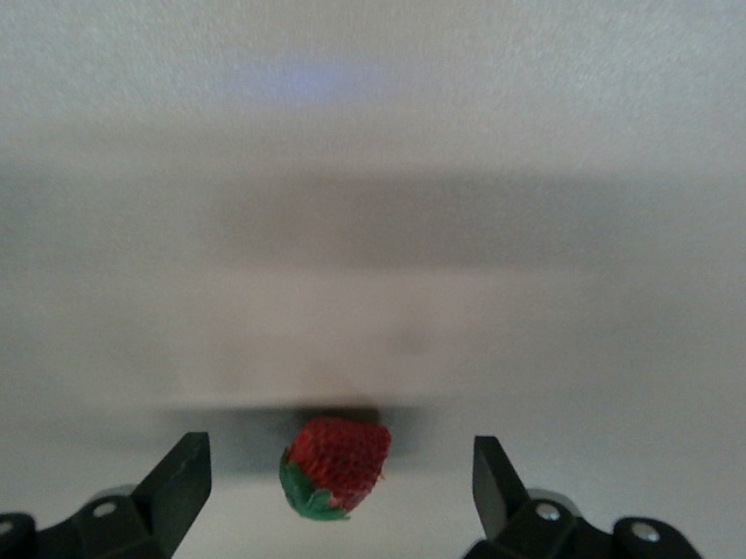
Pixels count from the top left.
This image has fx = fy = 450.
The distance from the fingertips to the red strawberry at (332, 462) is 1.5 cm.
